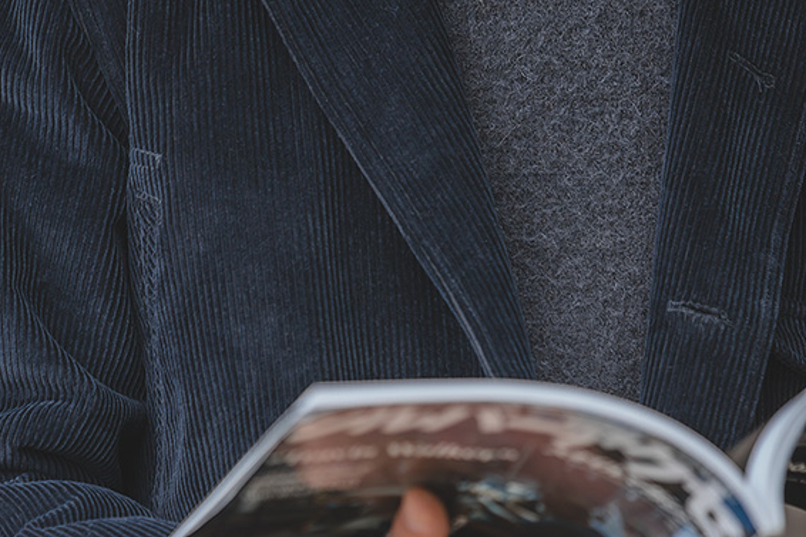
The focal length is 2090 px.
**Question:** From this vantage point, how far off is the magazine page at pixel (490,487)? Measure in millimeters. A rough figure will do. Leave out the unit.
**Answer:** 800

